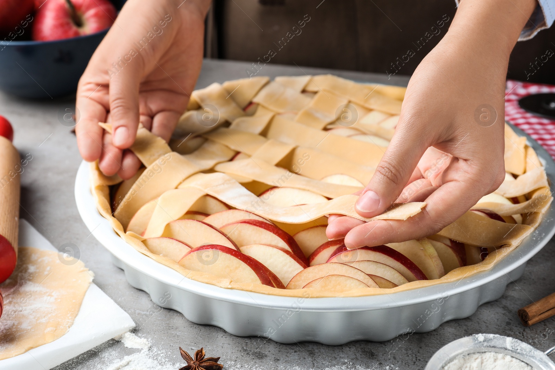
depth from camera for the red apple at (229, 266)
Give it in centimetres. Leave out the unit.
35.0
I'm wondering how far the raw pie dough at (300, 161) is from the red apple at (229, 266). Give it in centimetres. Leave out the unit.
14.0
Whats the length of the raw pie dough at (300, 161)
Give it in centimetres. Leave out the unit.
31.8
